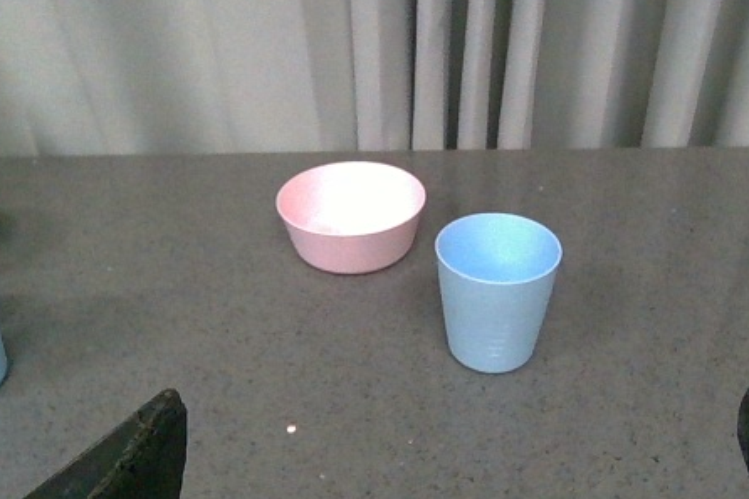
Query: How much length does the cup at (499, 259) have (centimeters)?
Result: ~10.2 centimeters
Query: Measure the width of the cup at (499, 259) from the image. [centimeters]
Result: ~6.4 centimeters
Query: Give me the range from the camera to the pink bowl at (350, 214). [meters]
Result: ~0.594 meters
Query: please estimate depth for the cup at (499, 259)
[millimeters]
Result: ~446 millimeters
